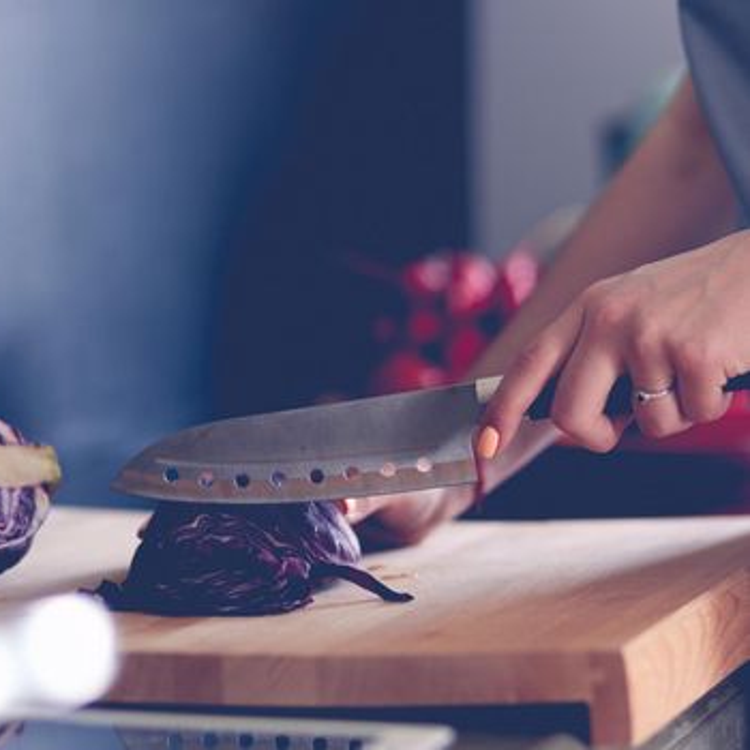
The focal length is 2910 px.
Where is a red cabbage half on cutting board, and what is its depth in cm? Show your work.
Location: (241, 560)
Endpoints: (101, 583), (361, 549)
Apparent size = √((361 - 101)² + (583 - 549)²) = 262 px
Physical size ≈ 12.0 cm
Depth = focal length · physical size / apparent size = 2910 · 12.0 / 262 = 133.3 cm
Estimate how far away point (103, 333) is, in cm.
189.1
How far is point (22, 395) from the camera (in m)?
1.80
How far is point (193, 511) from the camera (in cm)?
134.6
